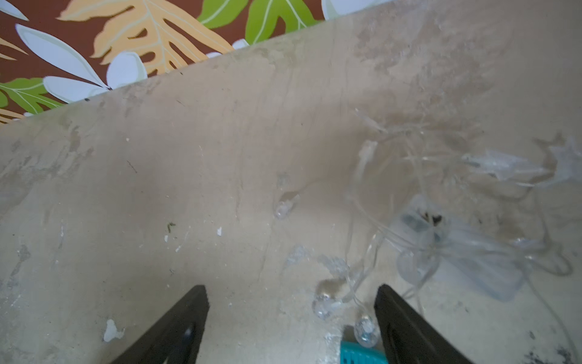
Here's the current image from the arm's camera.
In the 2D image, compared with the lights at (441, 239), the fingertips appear lower.
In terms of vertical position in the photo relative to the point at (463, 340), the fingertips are further up.
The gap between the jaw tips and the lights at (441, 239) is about 0.134 meters.
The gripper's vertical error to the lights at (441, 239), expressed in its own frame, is 0.021 meters down.
